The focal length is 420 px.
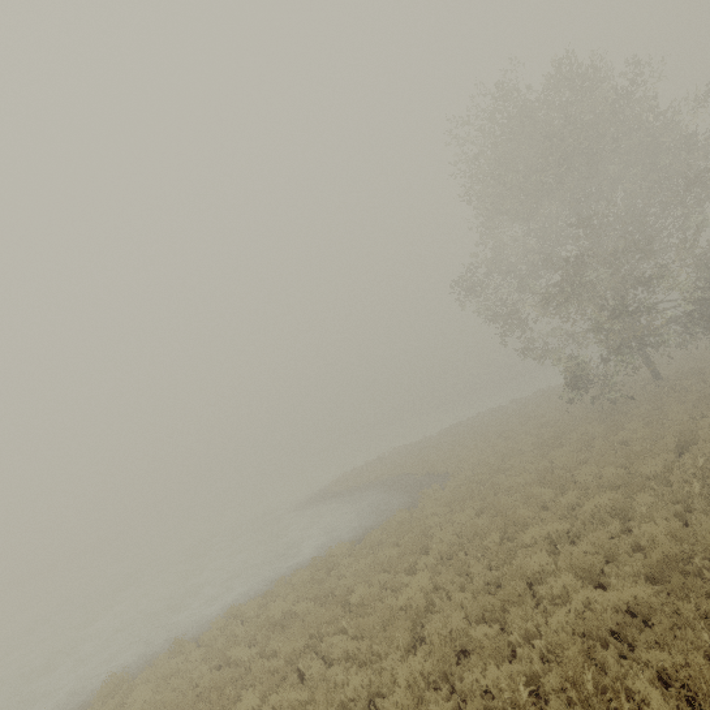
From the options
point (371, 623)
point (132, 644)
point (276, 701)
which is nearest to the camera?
point (276, 701)

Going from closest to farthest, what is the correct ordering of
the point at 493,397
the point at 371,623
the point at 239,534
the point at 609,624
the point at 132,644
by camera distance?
the point at 609,624 → the point at 371,623 → the point at 132,644 → the point at 239,534 → the point at 493,397

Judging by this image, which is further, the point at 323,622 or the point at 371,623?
the point at 323,622

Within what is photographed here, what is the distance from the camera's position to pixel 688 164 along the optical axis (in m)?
20.2

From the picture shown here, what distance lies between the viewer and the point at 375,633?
883 centimetres

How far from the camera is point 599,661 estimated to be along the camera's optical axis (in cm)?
607

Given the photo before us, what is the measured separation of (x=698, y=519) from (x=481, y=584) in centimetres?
451

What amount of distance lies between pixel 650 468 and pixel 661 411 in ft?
27.3

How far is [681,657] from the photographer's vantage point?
17.5 ft

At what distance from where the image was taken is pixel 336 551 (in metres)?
14.9

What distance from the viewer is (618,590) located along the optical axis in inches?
289

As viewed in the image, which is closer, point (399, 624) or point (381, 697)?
point (381, 697)

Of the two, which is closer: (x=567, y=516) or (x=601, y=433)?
(x=567, y=516)

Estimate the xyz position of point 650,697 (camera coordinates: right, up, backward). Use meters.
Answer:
(3.66, -4.26, -5.00)

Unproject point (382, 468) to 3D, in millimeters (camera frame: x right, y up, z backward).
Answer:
(2029, -8660, -30934)

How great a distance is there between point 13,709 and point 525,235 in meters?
30.8

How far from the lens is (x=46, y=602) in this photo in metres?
33.2

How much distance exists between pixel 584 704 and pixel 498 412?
3325cm

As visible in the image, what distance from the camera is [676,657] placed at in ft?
17.6

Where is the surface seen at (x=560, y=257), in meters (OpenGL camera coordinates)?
(11.25, 5.23, -23.44)

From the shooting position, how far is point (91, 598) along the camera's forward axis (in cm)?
2668
